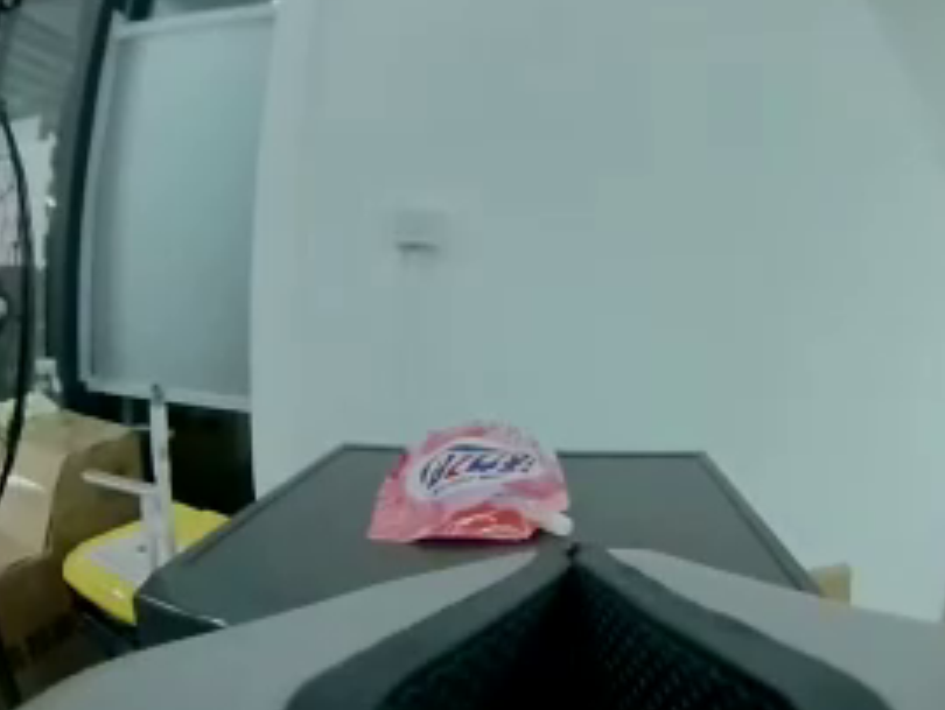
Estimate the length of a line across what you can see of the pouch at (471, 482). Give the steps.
Physical span ~ 22.0 cm
Opposite edges: (383, 482), (565, 482)
Span in pixels = 565 - 383 = 182 px
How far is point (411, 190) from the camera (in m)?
1.074
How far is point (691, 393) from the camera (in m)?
1.075
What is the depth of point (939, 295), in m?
1.077
